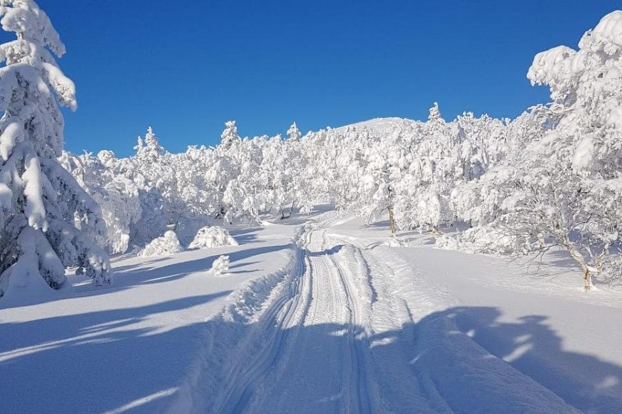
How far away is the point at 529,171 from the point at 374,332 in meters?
9.31

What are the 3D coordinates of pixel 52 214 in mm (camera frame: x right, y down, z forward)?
(-9295, 285, 12969)

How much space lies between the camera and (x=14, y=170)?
453 inches

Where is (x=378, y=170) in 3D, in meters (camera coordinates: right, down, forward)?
(6.95, -3.81, 37.25)

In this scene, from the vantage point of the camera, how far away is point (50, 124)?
41.7 feet

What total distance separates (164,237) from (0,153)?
47.6ft

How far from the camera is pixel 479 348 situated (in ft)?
26.6

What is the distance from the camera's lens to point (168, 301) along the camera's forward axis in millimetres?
10664

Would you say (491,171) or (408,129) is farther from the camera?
(408,129)

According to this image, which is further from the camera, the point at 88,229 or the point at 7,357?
the point at 88,229

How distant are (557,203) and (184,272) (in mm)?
15592

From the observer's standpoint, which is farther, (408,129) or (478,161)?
(408,129)

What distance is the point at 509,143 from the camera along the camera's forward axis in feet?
58.7

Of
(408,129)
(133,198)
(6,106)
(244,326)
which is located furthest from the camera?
(408,129)

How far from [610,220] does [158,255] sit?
2377cm

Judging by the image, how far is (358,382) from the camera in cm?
661

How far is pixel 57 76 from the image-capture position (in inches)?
504

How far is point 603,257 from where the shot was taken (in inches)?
534

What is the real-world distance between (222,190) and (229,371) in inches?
1825

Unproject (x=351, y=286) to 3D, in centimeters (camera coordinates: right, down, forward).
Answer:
(162, 319, 1444)

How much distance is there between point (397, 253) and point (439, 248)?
24.8ft

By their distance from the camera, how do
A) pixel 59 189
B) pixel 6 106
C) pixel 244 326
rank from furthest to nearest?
pixel 59 189
pixel 6 106
pixel 244 326

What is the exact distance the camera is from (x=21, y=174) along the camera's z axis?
12180 mm
